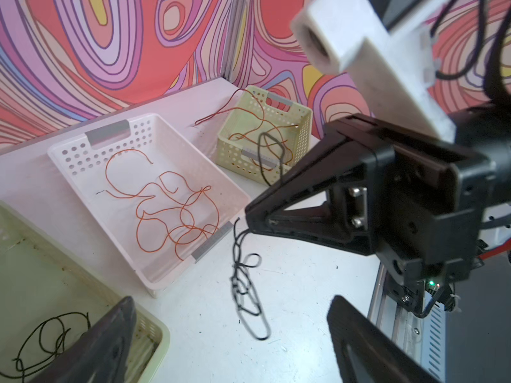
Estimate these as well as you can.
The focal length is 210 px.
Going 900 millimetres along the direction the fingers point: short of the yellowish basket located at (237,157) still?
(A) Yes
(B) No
B
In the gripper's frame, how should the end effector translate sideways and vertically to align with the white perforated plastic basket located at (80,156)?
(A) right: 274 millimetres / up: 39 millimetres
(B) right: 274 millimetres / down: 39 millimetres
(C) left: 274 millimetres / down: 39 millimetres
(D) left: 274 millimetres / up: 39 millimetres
C
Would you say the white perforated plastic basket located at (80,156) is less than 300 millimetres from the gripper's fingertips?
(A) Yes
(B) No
B
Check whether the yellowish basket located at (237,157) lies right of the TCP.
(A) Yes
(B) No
A
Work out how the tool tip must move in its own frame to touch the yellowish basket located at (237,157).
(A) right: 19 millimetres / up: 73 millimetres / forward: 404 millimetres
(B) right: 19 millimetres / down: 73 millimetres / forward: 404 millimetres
B
